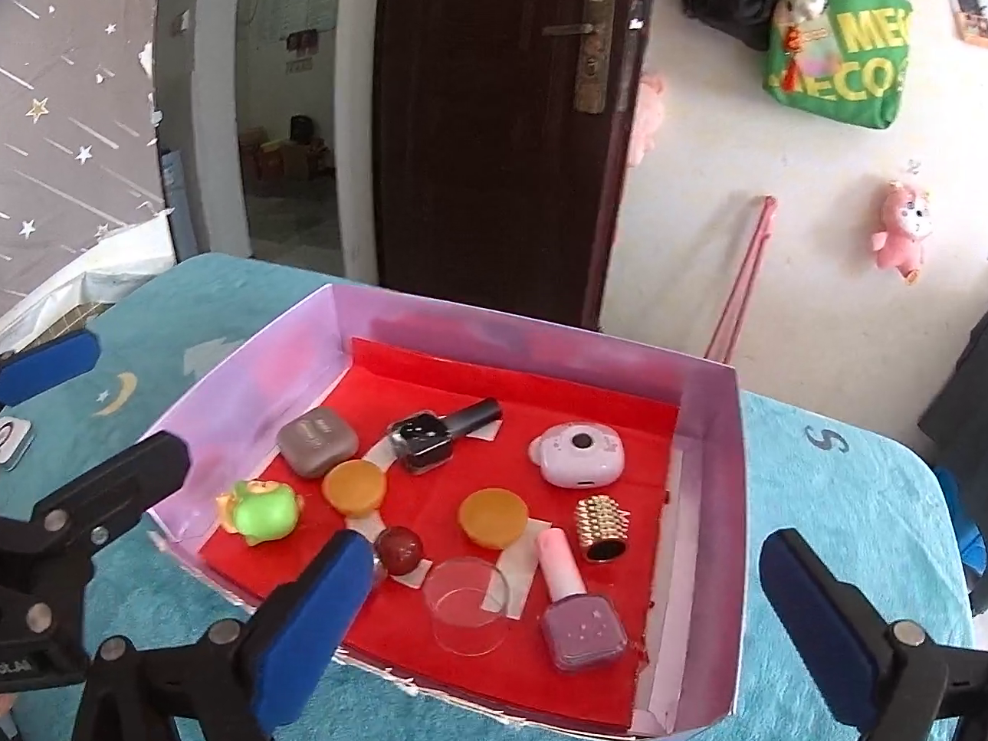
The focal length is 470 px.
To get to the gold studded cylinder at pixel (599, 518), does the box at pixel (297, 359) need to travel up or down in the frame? down
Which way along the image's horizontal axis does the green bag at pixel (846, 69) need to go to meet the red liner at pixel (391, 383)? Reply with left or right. left
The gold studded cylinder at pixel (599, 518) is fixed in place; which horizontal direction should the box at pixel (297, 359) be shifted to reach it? right
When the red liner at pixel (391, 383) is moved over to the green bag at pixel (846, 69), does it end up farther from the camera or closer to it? farther
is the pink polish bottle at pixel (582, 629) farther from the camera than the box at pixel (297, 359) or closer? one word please closer
